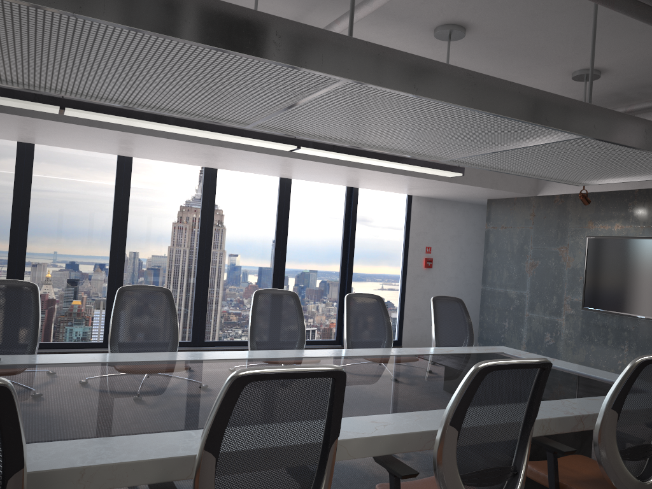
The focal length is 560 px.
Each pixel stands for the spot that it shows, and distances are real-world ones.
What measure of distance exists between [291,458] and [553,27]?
3874 mm

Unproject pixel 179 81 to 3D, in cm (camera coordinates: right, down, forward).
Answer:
(-74, -82, 285)

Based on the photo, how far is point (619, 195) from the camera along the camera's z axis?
7031mm

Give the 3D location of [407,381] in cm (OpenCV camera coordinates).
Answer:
(51, 85, 349)

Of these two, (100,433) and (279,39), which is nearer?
(100,433)

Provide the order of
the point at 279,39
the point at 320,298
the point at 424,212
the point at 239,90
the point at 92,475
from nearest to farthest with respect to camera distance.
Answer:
the point at 92,475 → the point at 279,39 → the point at 239,90 → the point at 320,298 → the point at 424,212

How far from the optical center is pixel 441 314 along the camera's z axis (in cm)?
535

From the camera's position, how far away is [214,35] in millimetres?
2255

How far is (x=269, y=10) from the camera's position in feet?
14.4

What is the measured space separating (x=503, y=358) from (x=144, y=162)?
5242 millimetres

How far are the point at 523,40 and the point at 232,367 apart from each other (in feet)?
11.3

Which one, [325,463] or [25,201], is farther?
[25,201]

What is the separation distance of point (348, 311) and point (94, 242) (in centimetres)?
401

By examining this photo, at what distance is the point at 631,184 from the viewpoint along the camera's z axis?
6.90 m

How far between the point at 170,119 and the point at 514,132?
9.13 feet

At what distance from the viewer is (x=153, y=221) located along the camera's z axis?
7.59 m

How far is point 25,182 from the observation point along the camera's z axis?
6866 millimetres

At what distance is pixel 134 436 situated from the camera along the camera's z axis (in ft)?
7.11

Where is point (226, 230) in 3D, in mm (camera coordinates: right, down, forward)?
(-1415, -196, 8070)

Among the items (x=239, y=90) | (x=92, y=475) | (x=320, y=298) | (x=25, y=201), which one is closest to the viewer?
(x=92, y=475)

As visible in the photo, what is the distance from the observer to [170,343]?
4115 mm

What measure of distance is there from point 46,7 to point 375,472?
3389 millimetres

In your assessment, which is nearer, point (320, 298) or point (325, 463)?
point (325, 463)
